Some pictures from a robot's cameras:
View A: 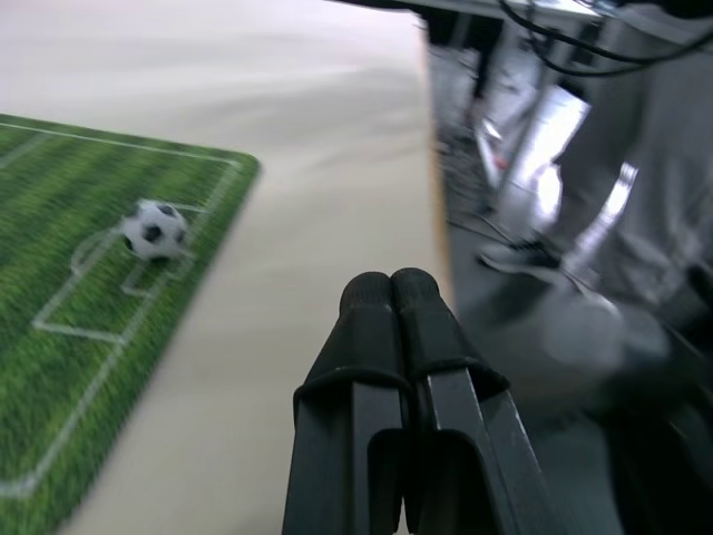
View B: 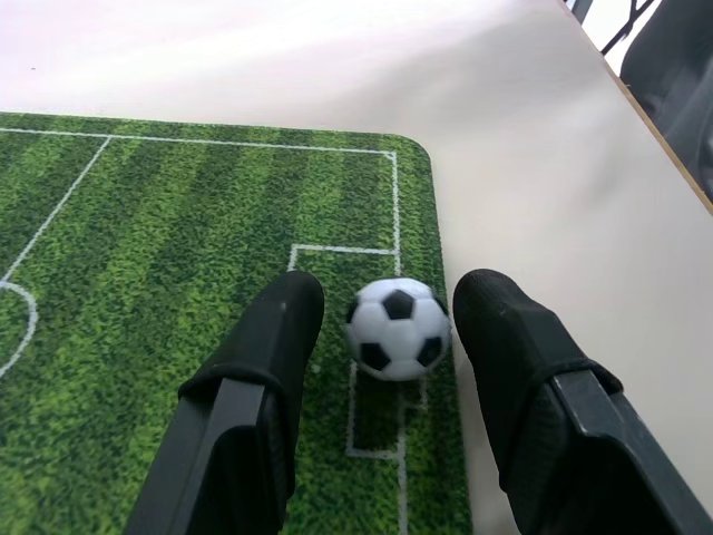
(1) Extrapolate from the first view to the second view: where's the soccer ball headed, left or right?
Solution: right
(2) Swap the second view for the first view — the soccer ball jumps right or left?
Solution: left
